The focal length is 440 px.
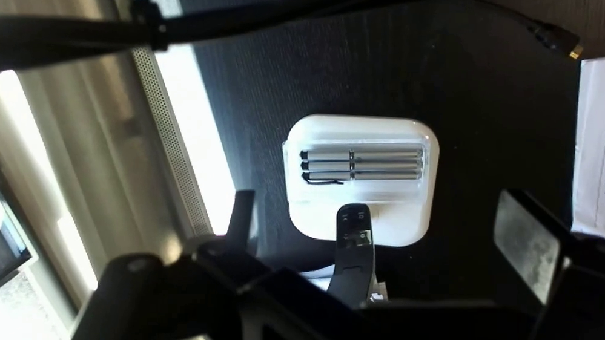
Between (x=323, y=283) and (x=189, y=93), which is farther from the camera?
(x=323, y=283)

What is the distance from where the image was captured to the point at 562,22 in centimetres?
43.1

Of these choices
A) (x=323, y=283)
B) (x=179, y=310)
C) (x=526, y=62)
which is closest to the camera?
(x=179, y=310)

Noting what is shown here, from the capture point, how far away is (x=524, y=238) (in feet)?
0.471

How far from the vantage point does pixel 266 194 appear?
592 millimetres

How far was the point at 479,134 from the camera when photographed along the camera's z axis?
1.636 ft

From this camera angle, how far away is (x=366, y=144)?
514 mm

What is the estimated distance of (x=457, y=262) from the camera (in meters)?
0.586

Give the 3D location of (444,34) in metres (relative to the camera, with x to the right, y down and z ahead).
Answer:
(0.145, -0.139, 0.456)

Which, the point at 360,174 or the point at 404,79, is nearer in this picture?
the point at 404,79

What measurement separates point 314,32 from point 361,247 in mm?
244

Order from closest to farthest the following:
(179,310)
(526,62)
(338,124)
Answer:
1. (179,310)
2. (526,62)
3. (338,124)

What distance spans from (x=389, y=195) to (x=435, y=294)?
18.1 centimetres

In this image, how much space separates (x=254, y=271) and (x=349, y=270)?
391 mm

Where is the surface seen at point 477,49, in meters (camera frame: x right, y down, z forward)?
(0.179, -0.124, 0.457)

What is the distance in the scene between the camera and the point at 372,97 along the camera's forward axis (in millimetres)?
502

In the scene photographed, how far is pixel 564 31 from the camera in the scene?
0.432m

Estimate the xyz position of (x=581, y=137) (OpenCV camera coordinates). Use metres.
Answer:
(0.298, -0.035, 0.479)

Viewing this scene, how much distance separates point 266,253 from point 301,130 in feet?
0.672

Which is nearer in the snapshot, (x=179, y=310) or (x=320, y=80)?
(x=179, y=310)

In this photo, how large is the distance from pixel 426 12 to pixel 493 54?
3.24 inches

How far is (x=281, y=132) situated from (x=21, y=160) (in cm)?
33.9

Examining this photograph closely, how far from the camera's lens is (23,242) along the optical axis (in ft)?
1.927
